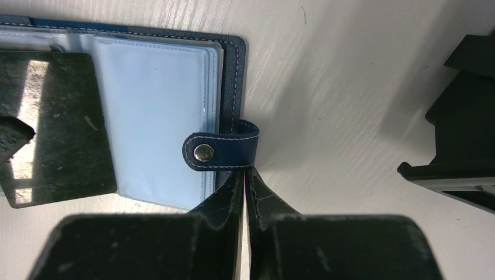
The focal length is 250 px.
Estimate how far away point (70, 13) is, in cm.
12.2
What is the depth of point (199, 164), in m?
0.123
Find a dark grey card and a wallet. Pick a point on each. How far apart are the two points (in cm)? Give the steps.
Dark grey card: at (59, 170), depth ≈ 13.8 cm
Wallet: at (167, 131), depth ≈ 13.5 cm
Gap in the image plane ≈ 6.5 cm
Depth gap = 13.8 - 13.5 = 0.3 cm
Straight-line distance = sqrt(gap in the image plane^2 + depth gap^2) = sqrt(6.5^2 + 0.3^2) = 6.5 cm
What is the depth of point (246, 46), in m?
0.122
